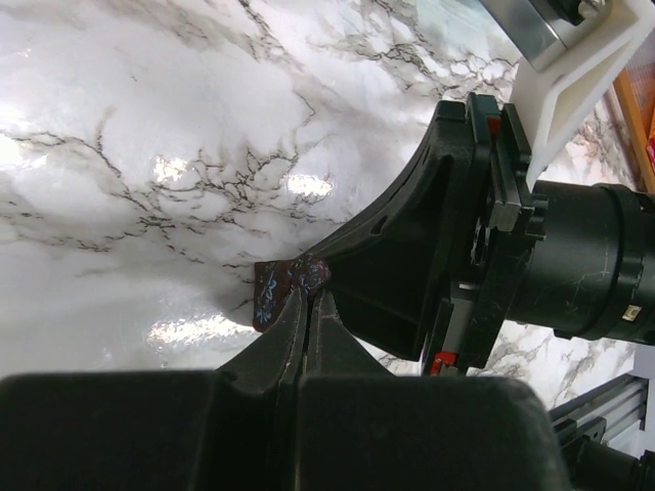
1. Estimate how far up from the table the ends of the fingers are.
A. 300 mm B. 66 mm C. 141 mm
B
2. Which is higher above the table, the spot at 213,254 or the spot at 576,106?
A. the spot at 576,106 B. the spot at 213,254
A
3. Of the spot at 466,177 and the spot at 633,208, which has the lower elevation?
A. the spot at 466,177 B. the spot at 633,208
A
